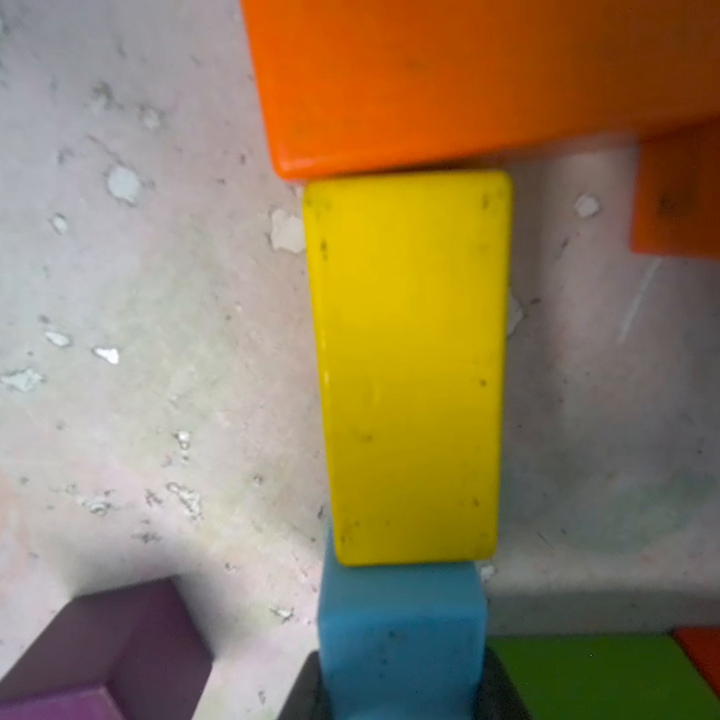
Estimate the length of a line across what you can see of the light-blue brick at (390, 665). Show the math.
Physical size ≈ 2.9 cm
Endpoints: (320, 662), (483, 671)
Size in the image = √((483 − 320)² + (671 − 662)²) = 163 px
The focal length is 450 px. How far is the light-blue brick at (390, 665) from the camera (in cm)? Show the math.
Depth = focal length × physical size / size in the image = 450 × 2.9 / 163 = 8.0 cm
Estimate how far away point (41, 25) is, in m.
0.07
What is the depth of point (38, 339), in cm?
9.2
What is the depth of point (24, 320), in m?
0.09
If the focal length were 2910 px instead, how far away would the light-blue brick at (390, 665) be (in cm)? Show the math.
Depth = focal length × physical size / size in the image = 2910 × 2.9 / 163 = 51.8 cm
